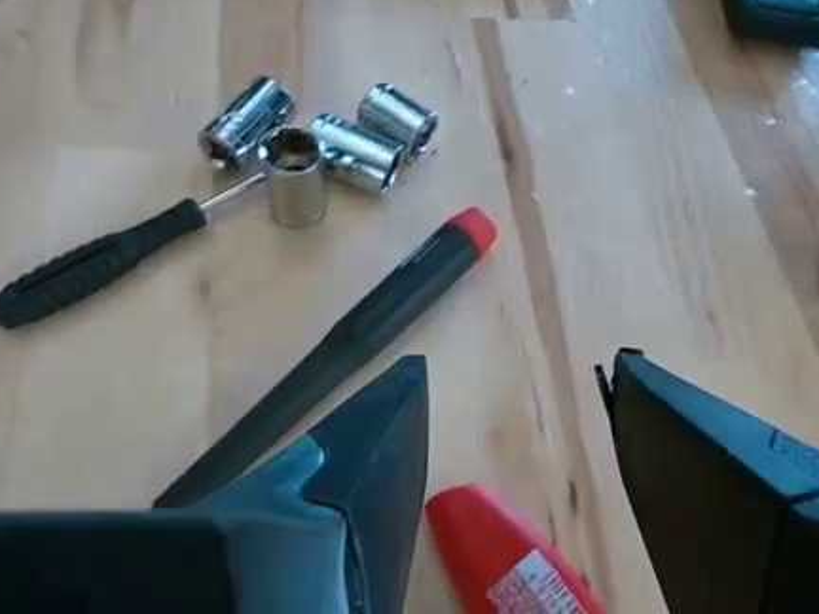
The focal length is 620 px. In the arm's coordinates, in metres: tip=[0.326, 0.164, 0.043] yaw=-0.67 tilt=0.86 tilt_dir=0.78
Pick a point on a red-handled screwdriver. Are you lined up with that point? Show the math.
Red-handled screwdriver: at (493, 558)
Spot straight below the gripper: (478, 448)
Offset right in the picture ≈ 0.002 m
Offset up in the picture ≈ -0.027 m
Picture right, in the arm's axes = (cos(yaw), sin(yaw)) = (cos(-0.67), sin(-0.67)) = (0.784, -0.621)
Picture up, in the arm's axes = (-sin(yaw), cos(yaw)) = (0.621, 0.784)
Move = offset right × picture right + offset up × picture up = 0.002 × (0.784, -0.621) + (-0.027) × (0.621, 0.784) = (-0.015, -0.022) m
Target = tip + move = (0.326, 0.164) + (-0.015, -0.022) = (0.311, 0.142) m
Length of the move = √((-0.015)² + (-0.022)²) = 0.027 m
Lined up (within 0.02 m)? 0.027 ≥ 0.02, so no
